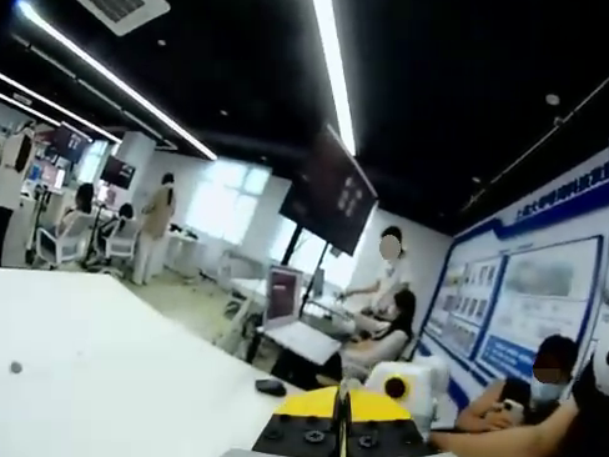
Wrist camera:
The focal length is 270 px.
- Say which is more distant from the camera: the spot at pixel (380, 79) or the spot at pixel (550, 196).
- the spot at pixel (380, 79)
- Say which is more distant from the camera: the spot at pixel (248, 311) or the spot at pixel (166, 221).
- the spot at pixel (166, 221)
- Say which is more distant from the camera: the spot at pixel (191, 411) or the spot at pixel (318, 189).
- the spot at pixel (318, 189)
